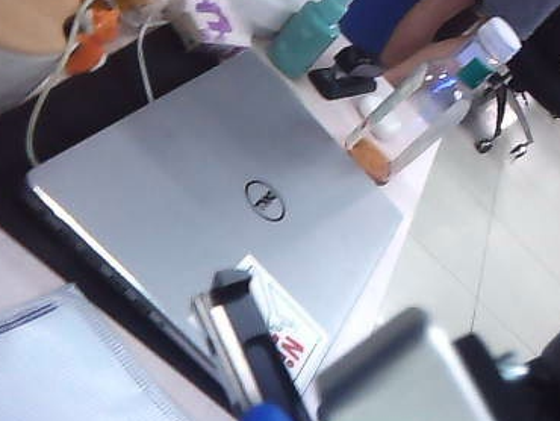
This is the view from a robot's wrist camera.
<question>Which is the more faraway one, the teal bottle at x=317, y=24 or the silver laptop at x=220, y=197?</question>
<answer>The farther one is the teal bottle.</answer>
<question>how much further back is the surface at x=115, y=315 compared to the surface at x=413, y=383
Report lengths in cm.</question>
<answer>Close to 35.3 centimetres.</answer>
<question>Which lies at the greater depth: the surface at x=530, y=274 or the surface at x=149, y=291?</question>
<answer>That's the surface at x=530, y=274.</answer>
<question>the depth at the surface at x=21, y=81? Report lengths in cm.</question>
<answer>44.7 centimetres from the camera.</answer>
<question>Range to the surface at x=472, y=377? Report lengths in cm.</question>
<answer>I'd say 9.2 centimetres.</answer>
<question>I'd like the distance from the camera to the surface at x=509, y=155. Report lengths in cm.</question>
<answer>Depth: 325.2 centimetres.</answer>
